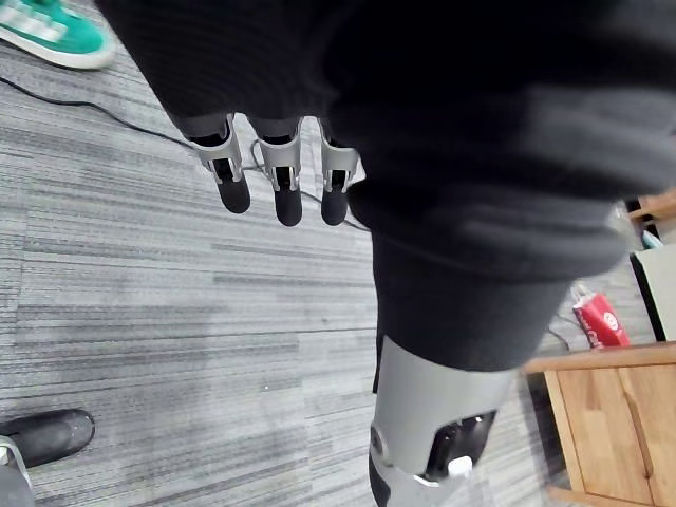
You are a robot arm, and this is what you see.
Input: Can you tell me whether the spot at pixel (169, 194) or the spot at pixel (78, 387) is closer to the camera? Format: JSON
Output: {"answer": "spot at pixel (78, 387)"}
Input: Does the spot at pixel (331, 365) lie farther from the camera than the spot at pixel (160, 410)? Format: JSON
Output: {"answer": true}
Input: What depth would a depth sensor at the camera report for the spot at pixel (75, 231)? Use centimeters. Format: JSON
Output: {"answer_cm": 54.0}
Input: Estimate depth: the spot at pixel (160, 436). Use centimeters. Format: JSON
Output: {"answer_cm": 52.7}
Input: How far is the spot at pixel (75, 231) to the spot at pixel (160, 436)? Use centimeters. Format: JSON
Output: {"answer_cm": 37.1}
Input: From where this photo was taken, how far away is the spot at pixel (97, 439)? Use centimeters. Format: JSON
Output: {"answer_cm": 48.7}
Input: Estimate the distance that separates the spot at pixel (97, 439) and the spot at pixel (169, 194). Use centimeters. Format: JSON
Output: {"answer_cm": 42.8}
